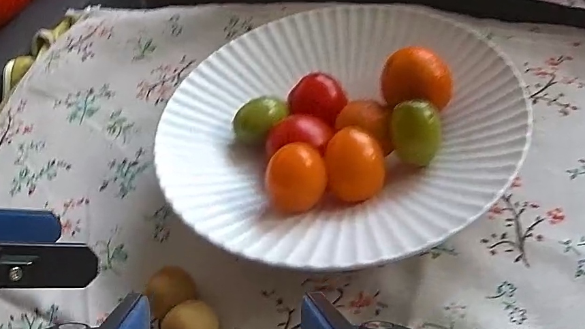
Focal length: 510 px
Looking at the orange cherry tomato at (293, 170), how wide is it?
~3.0 cm
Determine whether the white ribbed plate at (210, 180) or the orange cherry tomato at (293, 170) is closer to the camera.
The orange cherry tomato
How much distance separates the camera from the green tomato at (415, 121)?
~24.5 cm
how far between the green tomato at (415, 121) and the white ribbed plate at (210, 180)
~11.4 cm
